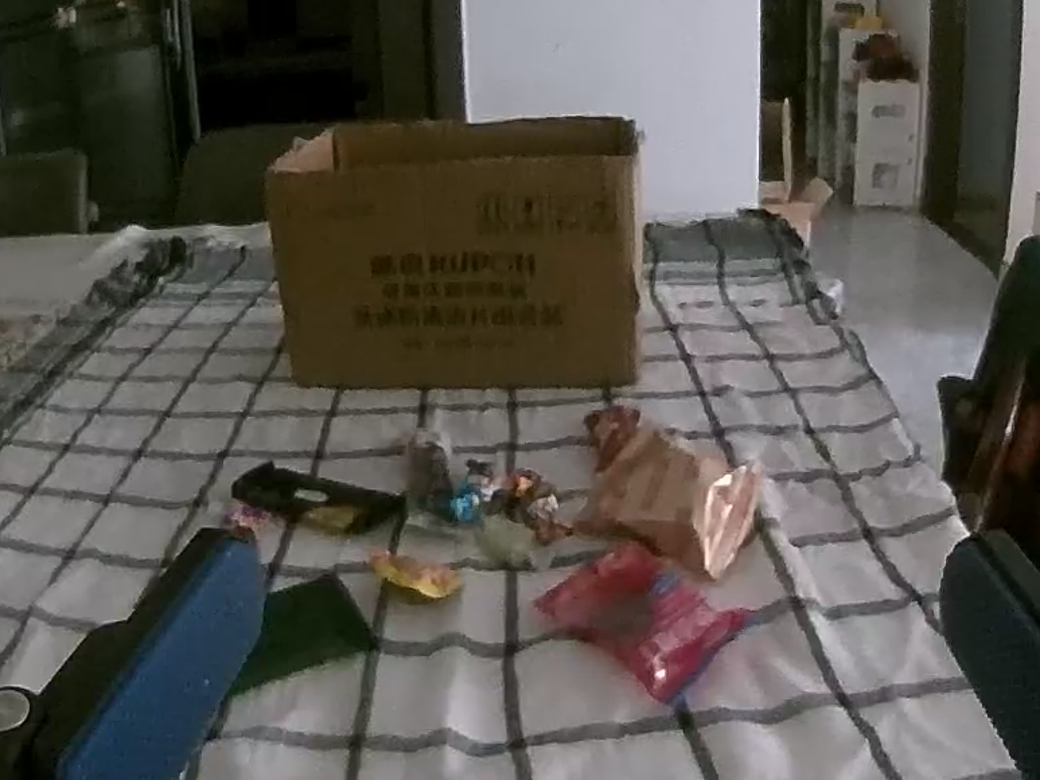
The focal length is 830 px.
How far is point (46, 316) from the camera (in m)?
0.67
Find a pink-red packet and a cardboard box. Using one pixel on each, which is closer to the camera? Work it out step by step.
Pink-red packet: at (623, 603), depth ≈ 31.6 cm
Cardboard box: at (436, 250), depth ≈ 49.2 cm
Compare the depths: 31.6 < 49.2
Closer to the camera: pink-red packet
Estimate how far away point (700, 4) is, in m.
1.57
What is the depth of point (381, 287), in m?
0.50
